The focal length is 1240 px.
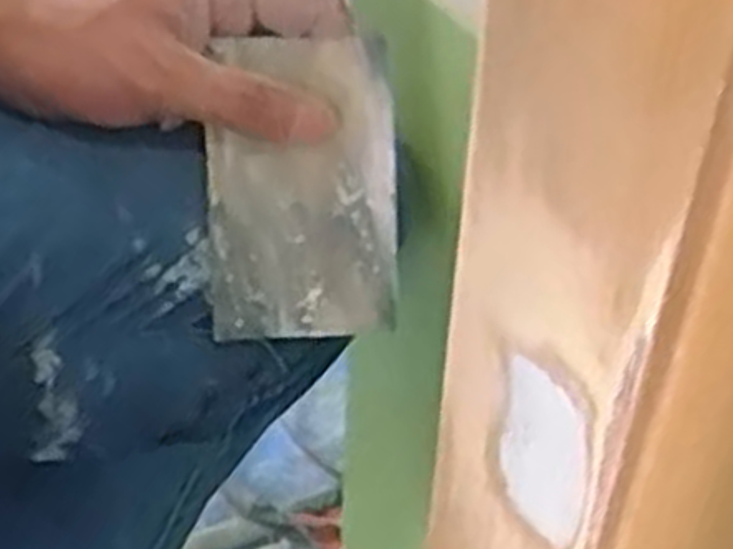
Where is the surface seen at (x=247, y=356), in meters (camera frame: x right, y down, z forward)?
(-0.048, 0.033, 0.500)

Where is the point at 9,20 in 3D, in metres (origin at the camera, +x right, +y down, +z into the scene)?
(-0.127, -0.090, 0.447)

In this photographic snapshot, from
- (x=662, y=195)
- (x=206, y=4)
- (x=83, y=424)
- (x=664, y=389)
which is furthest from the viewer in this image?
(x=83, y=424)

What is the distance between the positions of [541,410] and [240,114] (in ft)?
0.732

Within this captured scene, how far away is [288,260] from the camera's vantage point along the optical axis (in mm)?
484

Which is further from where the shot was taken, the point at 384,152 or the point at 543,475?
the point at 384,152

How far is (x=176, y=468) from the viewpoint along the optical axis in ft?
1.798

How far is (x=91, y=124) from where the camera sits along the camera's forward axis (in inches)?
18.31

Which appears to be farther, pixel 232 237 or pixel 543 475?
pixel 232 237

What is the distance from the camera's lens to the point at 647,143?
192 mm

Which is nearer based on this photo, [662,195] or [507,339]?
[662,195]

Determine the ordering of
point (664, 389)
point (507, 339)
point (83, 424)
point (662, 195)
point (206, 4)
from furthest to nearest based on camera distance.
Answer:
point (83, 424)
point (206, 4)
point (507, 339)
point (664, 389)
point (662, 195)

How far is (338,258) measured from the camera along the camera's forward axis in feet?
1.586

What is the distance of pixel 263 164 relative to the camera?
0.473 meters

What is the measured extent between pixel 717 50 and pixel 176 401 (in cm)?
37.0

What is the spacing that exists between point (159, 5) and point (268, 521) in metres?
0.524

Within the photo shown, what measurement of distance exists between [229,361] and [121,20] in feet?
0.462

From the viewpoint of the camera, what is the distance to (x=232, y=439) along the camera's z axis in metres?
0.544

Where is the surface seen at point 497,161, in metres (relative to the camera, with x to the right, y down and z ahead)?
(0.024, -0.021, 0.230)

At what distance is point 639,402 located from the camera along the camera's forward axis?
0.770ft

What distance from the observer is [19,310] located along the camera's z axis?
470 millimetres

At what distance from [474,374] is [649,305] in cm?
7.1
